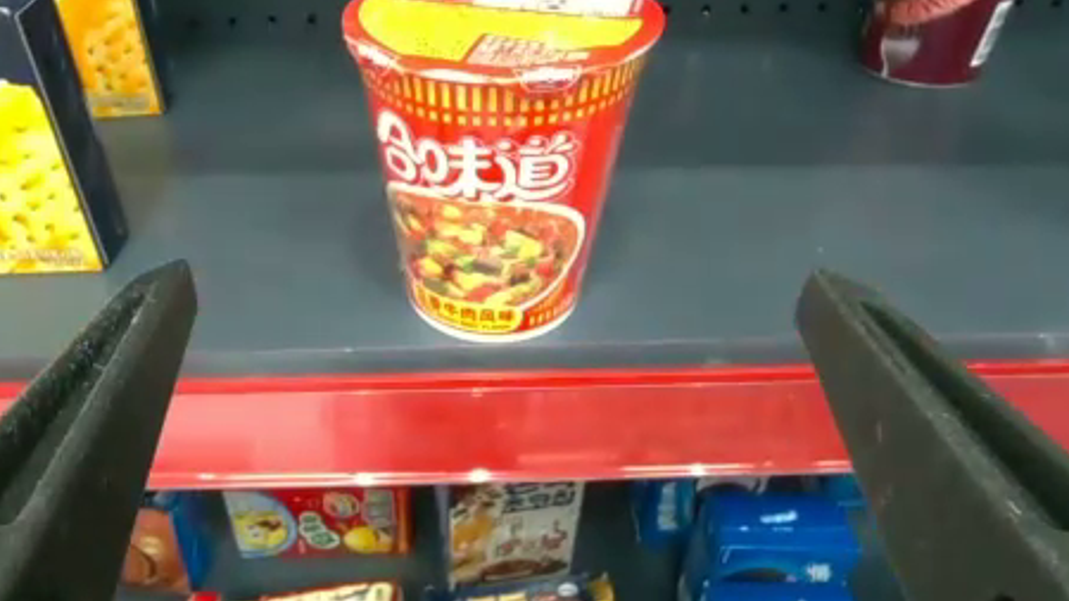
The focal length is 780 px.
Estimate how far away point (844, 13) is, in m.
0.458
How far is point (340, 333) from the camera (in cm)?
25.8
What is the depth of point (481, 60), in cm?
19.5
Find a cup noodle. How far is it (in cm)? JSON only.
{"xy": [495, 148], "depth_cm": 20.4}
